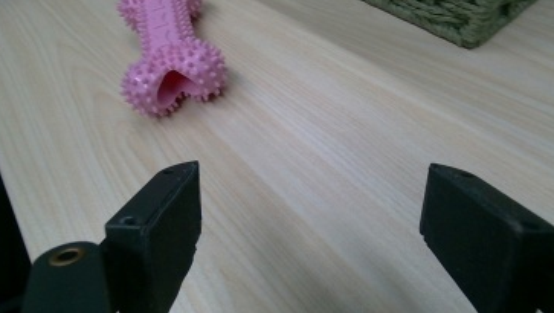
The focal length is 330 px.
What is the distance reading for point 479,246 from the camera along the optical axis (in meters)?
0.074

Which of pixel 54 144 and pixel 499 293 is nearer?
pixel 499 293

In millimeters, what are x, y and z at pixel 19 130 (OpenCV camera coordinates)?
(-166, -17, 213)

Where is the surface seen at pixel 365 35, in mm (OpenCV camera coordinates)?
(54, -73, 201)

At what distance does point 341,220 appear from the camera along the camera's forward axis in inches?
5.51

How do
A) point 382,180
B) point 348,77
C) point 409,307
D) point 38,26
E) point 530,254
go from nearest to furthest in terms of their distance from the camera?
point 530,254 < point 409,307 < point 382,180 < point 348,77 < point 38,26

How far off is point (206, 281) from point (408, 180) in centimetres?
9.6

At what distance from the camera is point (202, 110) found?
0.626ft

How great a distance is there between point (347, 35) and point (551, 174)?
0.421 feet

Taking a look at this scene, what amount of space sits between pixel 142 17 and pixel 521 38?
0.220 meters

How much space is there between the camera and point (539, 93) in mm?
156

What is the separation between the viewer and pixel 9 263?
0.232 metres

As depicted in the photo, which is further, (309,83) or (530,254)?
(309,83)

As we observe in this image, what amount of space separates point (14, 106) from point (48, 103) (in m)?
0.028

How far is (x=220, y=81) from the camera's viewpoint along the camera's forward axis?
183 mm

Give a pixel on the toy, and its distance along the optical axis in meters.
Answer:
(170, 43), 0.185 meters

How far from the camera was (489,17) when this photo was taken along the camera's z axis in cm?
16.5

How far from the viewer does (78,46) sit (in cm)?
25.5
